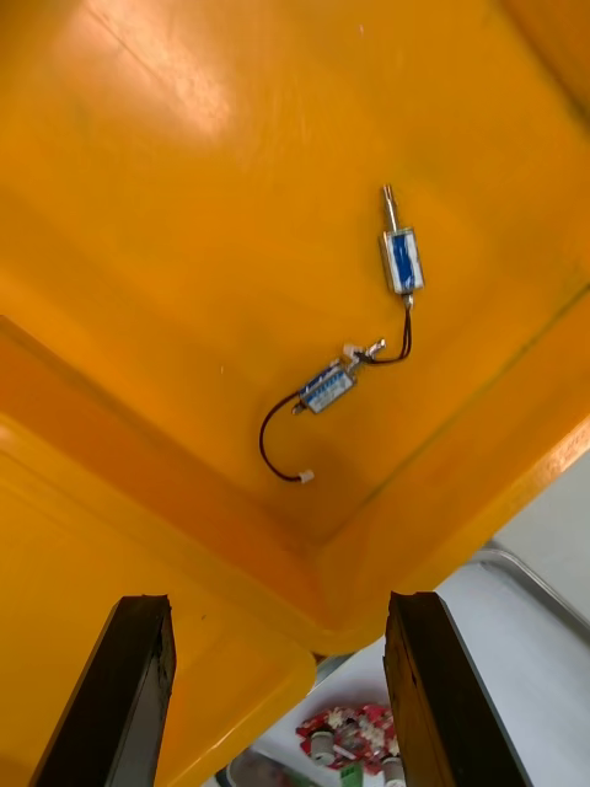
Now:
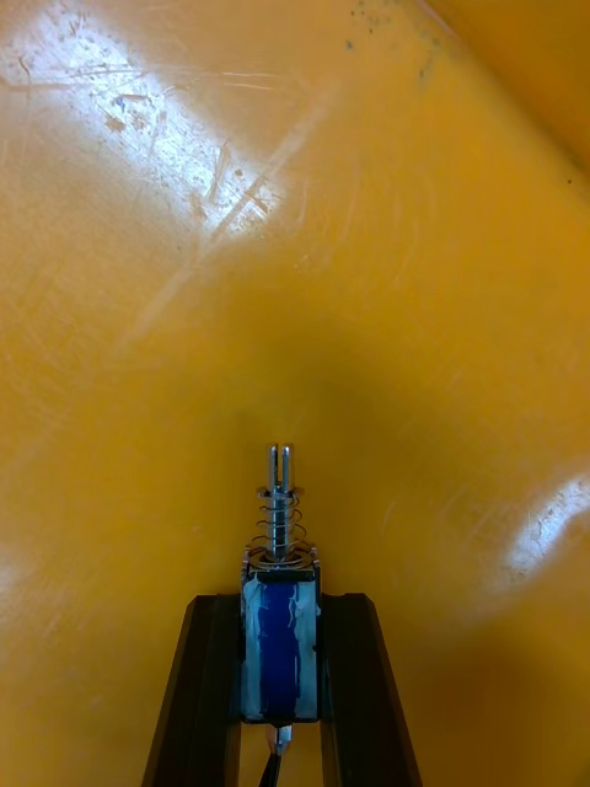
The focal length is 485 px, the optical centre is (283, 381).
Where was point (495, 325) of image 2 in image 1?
[501, 140]
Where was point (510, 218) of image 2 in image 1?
[512, 90]
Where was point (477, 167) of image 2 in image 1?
[501, 66]
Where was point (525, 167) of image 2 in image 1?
[521, 67]
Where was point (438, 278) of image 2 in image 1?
[479, 117]
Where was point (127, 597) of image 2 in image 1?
[341, 253]
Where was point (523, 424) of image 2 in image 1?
[507, 186]
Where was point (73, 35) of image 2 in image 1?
out of view
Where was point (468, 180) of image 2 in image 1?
[497, 72]
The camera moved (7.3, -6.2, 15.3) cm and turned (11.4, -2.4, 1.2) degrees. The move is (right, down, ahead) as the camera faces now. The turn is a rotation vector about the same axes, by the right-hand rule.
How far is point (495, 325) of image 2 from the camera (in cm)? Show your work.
Same point in image 1: (501, 140)
Lens distortion: small
Without the rotation = (501, 140) rotated by (-11.4, 2.4, -1.2) degrees = (505, 243)
Disparity in y = 243 − 325 = -82 px
Pixels from centre = 243 − 381 = -138 px
Depth = (focal length × move down − pixels from centre × move ahead) ÷ disparity = (485 × (-6.2) − (-138) × 15.3) ÷ (-82) = (-3007 − (-2111.4)) ÷ (-82) = -895.6 ÷ (-82) = 10.9 cm
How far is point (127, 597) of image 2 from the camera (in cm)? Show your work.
Same point in image 1: (341, 253)
Lens distortion: small
Without the rotation = (341, 253) rotated by (-11.4, 2.4, -1.2) degrees = (358, 351)
Disparity in y = 351 − 597 = -246 px
Pixels from centre = 351 − 381 = -30 px
Depth = (focal length × move down − pixels from centre × move ahead) ÷ disparity = (485 × (-6.2) − (-30) × 15.3) ÷ (-246) = (-3007 − (-459)) ÷ (-246) = -2548 ÷ (-246) = 10.4 cm
